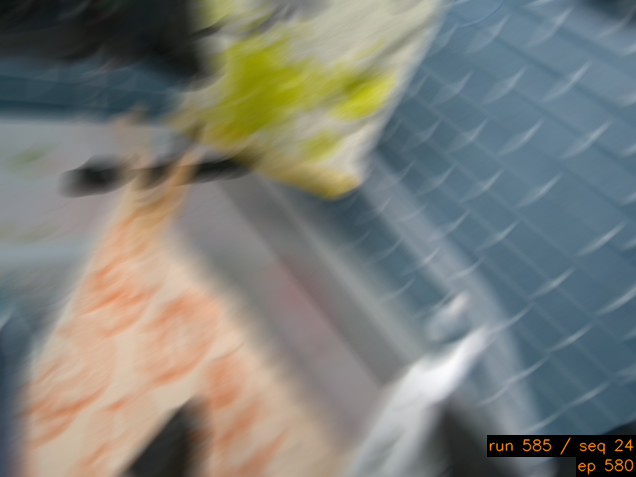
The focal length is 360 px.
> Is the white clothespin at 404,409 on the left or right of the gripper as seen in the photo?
Right.
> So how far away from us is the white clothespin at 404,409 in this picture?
0.097 m.
